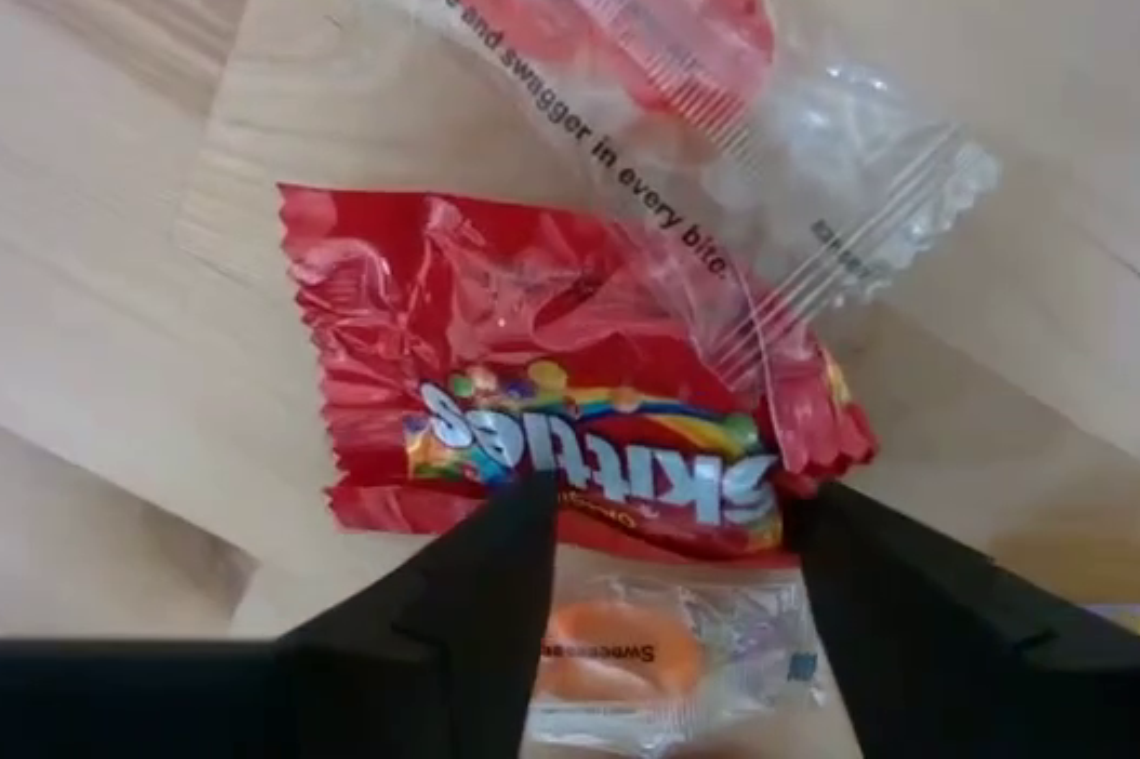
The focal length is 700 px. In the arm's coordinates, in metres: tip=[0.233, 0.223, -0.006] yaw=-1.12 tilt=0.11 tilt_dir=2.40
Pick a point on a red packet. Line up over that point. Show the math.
Red packet: at (565, 414)
Where the gripper would land: (678, 494)
Offset right in the image ≈ -0.015 m
Offset up in the image ≈ 0.019 m
Image right, in the arm's axes = (cos(yaw), sin(yaw)) = (cos(-1.12), sin(-1.12)) = (0.436, -0.900)
Image up, in the arm's axes = (-sin(yaw), cos(yaw)) = (0.900, 0.436)
Move = offset right × image right + offset up × image up = -0.015 × (0.436, -0.900) + 0.019 × (0.900, 0.436) = (0.011, 0.022) m
Goal = tip + move = (0.233, 0.223) + (0.011, 0.022) = (0.244, 0.245) m
Length of the move = √(0.011² + 0.022²) = 0.025 m
Lined up before moving (within 0.02 m)? 0.025 ≥ 0.02, so no
